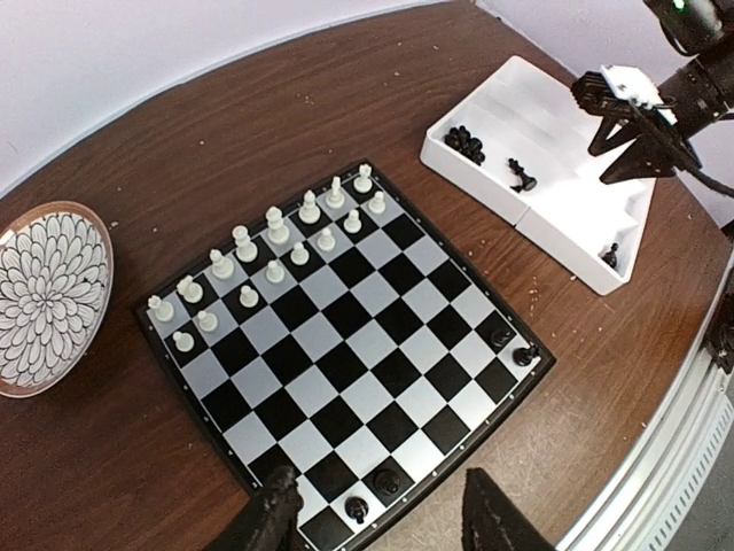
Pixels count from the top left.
the board near (362, 370) lateral position vs fingertips - Left by 1.4 centimetres
the round patterned plate near (57, 247) approach depth from fingertips - 24.0 centimetres
fingertips to the pawn near (352, 224) - 28.5 centimetres
the round patterned plate near (57, 247) horizontal side vs hand - Left
fingertip plane to the board near (362, 370) - 19.1 centimetres
